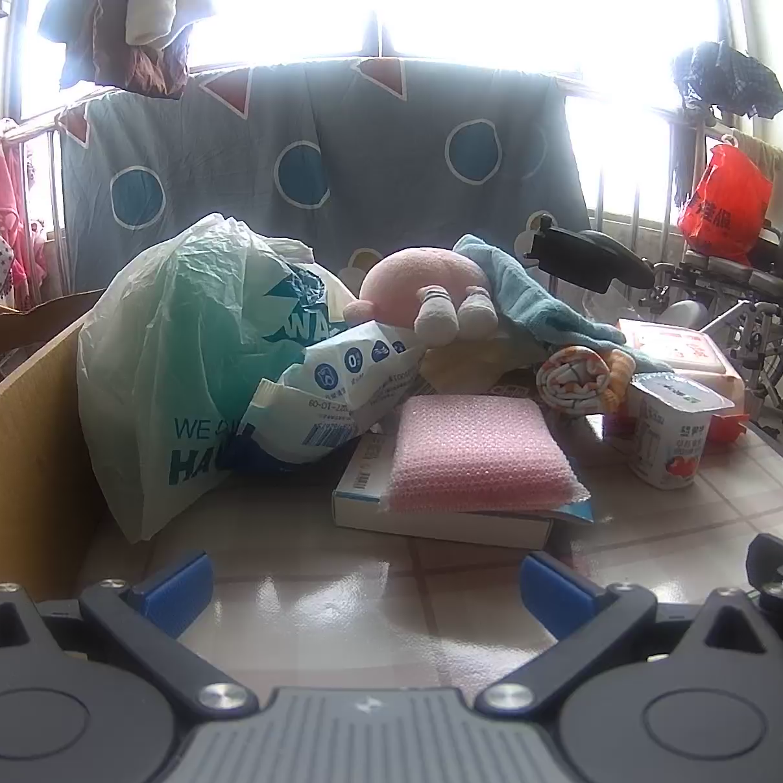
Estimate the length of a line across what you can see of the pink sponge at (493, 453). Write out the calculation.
Actual size ≈ 8.3 cm
Edge pixels: (395, 452), (564, 454)
Size in the image = √((564 - 395)² + (454 - 452)²) = 169 px
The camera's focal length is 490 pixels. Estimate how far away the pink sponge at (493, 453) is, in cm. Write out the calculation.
Distance from the camera = focal length × actual size / size in the image = 490 × 8.3 / 169 = 24.1 cm
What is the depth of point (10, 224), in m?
1.30
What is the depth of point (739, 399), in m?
0.31
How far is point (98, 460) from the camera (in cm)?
25.4
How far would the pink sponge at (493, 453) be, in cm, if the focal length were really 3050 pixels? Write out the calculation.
Distance from the camera = focal length × actual size / size in the image = 3050 × 8.3 / 169 = 149.8 cm
